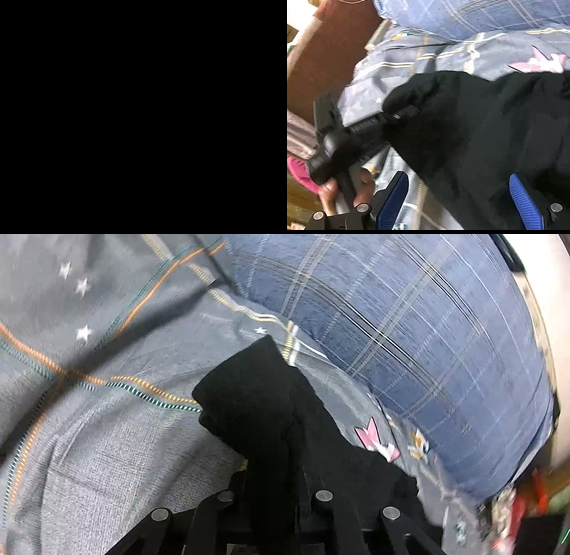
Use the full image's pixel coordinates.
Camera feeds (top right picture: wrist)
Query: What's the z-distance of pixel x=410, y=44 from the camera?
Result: 50.4 cm from the camera.
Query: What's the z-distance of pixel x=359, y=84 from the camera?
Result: 54.4 cm from the camera.
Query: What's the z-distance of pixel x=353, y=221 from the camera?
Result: 6.4 cm from the camera.
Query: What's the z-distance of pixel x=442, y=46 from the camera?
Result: 49.3 cm from the camera.
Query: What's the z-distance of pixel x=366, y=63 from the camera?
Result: 58.2 cm from the camera.
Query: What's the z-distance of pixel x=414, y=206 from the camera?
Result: 26.8 cm from the camera.
